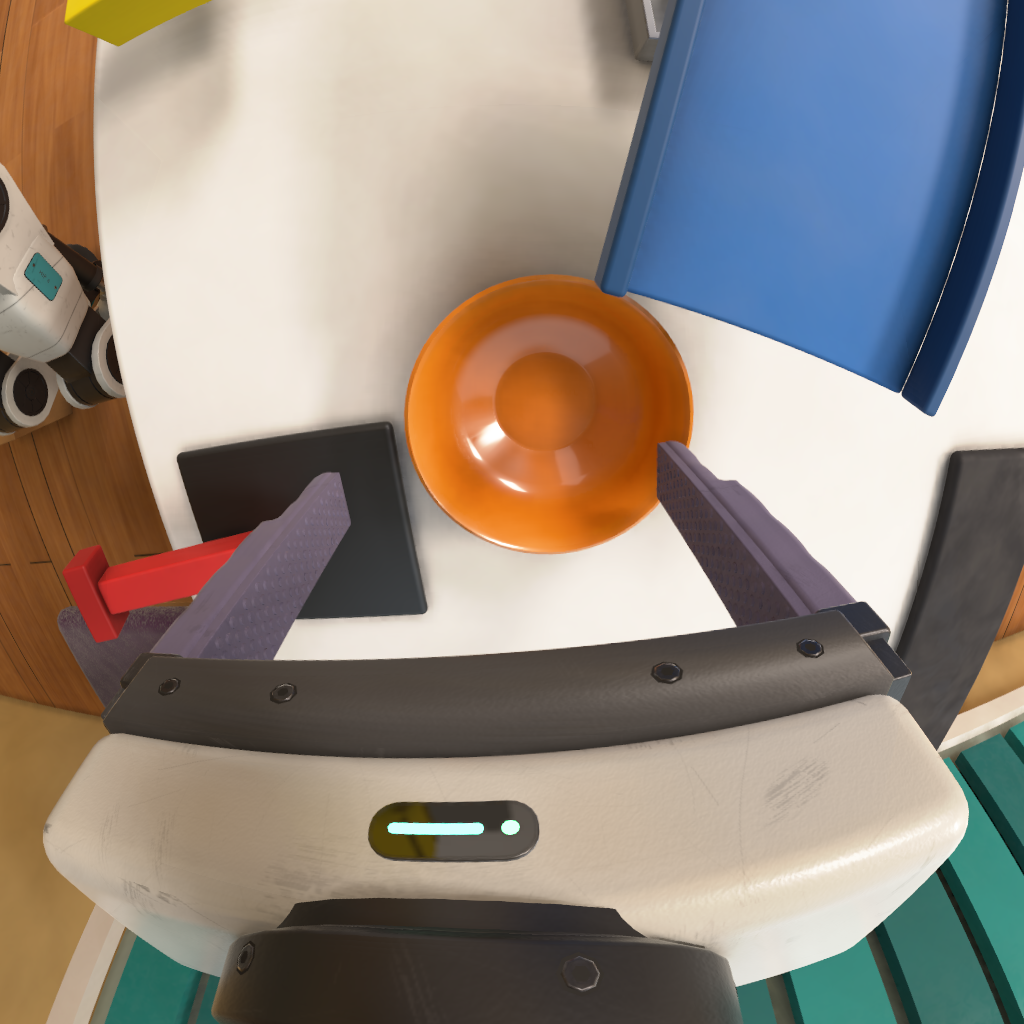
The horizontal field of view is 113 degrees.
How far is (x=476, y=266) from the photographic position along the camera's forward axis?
23.1 centimetres

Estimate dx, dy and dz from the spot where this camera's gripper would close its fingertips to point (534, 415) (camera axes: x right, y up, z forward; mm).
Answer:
(17, 37, 48)

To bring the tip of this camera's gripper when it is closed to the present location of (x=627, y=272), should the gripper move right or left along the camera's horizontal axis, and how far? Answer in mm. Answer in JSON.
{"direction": "right", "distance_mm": 38}

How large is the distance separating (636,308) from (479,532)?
0.119 metres

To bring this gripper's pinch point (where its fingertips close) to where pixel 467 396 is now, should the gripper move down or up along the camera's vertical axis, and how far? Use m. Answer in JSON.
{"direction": "up", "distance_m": 0.044}

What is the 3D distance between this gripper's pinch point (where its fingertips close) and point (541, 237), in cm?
12.3

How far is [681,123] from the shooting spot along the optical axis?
0.121m

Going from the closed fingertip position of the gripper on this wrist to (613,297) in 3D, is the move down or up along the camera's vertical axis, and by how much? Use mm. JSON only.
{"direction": "up", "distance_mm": 74}

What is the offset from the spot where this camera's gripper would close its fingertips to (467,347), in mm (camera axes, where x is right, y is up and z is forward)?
(-15, 64, 22)

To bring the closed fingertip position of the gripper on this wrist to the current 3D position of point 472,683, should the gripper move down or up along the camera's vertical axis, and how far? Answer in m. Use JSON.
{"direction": "down", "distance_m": 0.037}

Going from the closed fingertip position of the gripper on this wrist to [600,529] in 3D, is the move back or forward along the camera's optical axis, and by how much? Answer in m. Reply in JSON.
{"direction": "forward", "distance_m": 0.031}

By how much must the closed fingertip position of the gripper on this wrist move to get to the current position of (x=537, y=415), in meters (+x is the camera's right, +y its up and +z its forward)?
(0.018, 0.037, 0.048)

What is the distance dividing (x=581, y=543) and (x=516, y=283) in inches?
4.66

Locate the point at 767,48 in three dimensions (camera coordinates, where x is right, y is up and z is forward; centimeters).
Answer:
(8.0, 14.5, 10.2)

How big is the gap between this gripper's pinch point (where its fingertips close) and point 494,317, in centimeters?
7.7

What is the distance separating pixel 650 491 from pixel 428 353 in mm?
116

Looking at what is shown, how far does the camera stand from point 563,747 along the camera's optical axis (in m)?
0.062

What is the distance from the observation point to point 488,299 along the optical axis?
0.634 ft

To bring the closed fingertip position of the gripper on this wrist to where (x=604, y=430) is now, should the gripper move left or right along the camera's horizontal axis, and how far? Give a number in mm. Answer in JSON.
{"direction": "right", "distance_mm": 52}

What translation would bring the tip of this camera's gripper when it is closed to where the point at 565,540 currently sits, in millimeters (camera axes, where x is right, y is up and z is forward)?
(30, -25, 33)
